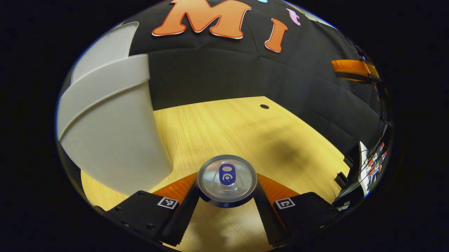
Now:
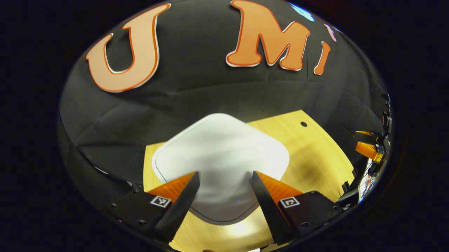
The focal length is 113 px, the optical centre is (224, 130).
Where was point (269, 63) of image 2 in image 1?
[196, 31]
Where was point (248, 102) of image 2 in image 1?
[180, 73]
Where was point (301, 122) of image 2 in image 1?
[260, 105]
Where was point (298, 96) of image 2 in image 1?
[252, 73]
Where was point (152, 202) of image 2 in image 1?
on the gripper
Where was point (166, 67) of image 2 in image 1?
out of view
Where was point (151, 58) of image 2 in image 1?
out of view
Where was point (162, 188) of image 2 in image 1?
on the gripper
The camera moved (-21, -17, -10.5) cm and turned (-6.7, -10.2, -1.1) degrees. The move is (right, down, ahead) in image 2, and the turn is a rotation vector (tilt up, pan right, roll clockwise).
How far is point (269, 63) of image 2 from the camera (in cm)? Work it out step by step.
In image 1: (196, 31)
Lens distortion: too large to triangulate
Depth by eye ≈ 30.2 cm
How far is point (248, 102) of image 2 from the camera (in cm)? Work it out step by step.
In image 1: (180, 73)
Lens distortion: too large to triangulate
Depth by eye ≈ 47.7 cm
